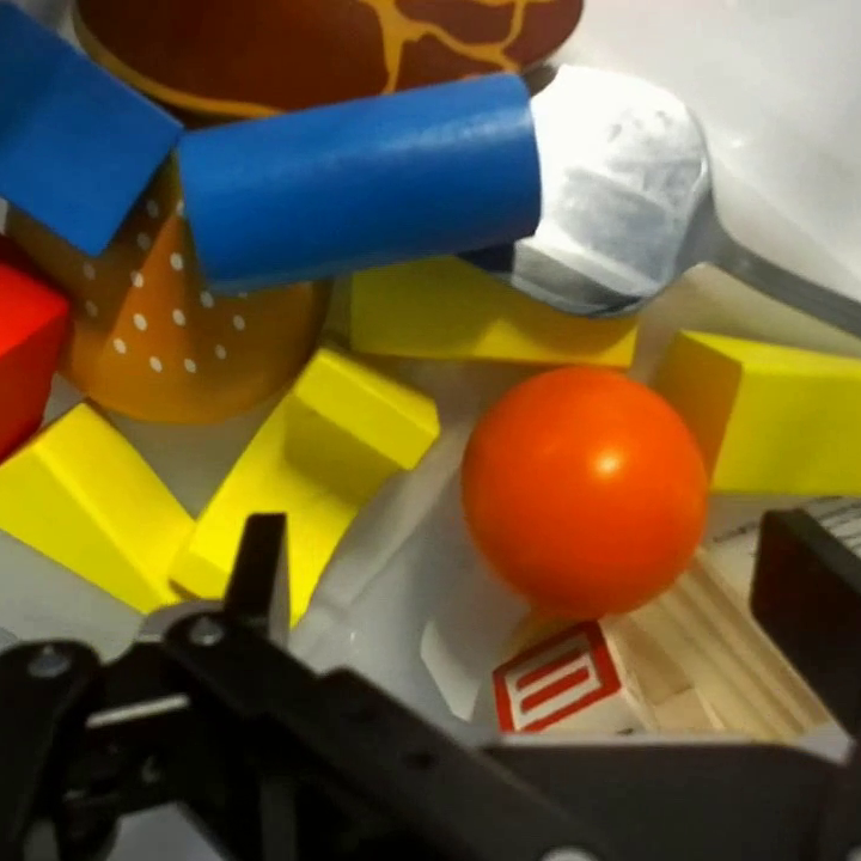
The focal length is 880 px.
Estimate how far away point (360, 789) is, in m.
0.082
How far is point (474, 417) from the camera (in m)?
0.201
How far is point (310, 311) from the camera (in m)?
0.181
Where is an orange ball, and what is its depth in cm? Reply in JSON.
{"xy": [586, 490], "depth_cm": 16.1}
